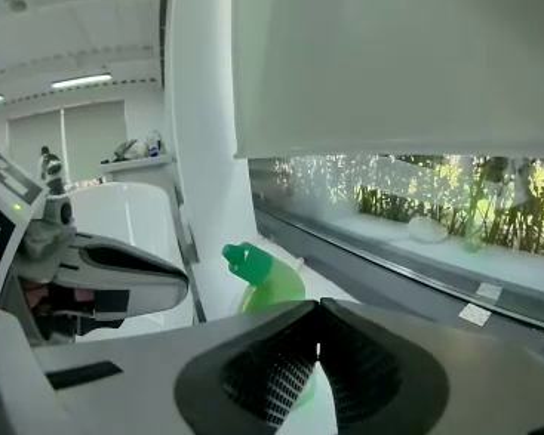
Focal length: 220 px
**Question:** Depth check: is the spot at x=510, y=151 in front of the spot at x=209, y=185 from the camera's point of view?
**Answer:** Yes.

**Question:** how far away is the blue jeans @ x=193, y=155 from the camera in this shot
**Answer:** Not in the image.

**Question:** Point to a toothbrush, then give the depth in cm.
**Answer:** Not found.

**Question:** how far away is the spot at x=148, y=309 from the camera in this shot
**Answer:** 16.1 cm.

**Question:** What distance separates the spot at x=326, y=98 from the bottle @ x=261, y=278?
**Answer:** 22.9 cm.

